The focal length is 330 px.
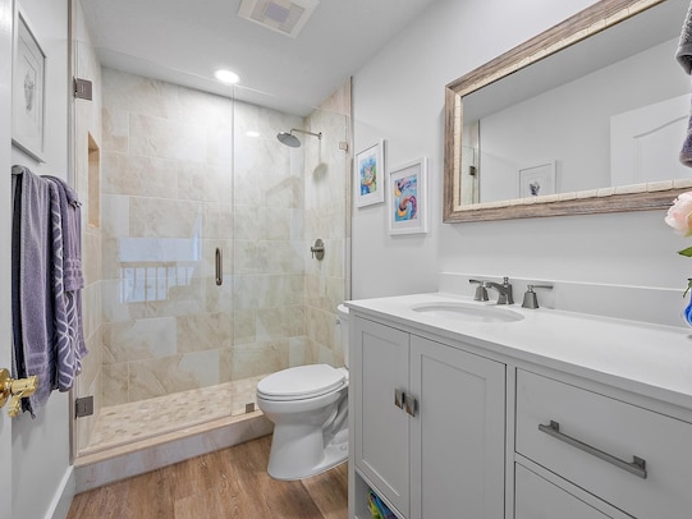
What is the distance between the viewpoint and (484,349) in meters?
0.78

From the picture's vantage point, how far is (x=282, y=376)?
1.84 metres

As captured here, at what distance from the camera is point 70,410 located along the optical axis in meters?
1.63

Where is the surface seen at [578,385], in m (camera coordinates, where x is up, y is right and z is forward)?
(-0.24, 0.44, 0.60)

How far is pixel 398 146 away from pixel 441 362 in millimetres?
1351

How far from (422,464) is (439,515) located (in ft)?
0.42

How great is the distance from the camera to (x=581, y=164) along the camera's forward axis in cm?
106

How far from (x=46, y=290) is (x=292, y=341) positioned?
1.79 m

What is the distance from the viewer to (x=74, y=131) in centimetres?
168

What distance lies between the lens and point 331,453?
1.77m

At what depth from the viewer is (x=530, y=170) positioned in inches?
47.7

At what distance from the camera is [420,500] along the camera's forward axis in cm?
99

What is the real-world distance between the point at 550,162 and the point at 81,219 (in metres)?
2.05

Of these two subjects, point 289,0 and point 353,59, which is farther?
point 353,59

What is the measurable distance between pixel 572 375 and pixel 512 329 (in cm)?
26

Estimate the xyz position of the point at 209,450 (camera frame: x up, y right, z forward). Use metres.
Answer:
(-1.11, -0.79, 1.96)

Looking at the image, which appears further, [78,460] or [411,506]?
[78,460]

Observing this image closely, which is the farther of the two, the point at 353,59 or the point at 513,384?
the point at 353,59

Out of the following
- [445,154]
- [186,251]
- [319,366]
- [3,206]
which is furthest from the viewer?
[186,251]

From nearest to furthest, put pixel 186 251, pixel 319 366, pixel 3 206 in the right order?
1. pixel 3 206
2. pixel 319 366
3. pixel 186 251

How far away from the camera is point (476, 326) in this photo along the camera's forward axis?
903 millimetres

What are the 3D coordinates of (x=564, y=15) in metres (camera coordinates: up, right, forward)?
(0.85, 0.76, 1.09)

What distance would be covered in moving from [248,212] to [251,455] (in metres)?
1.62
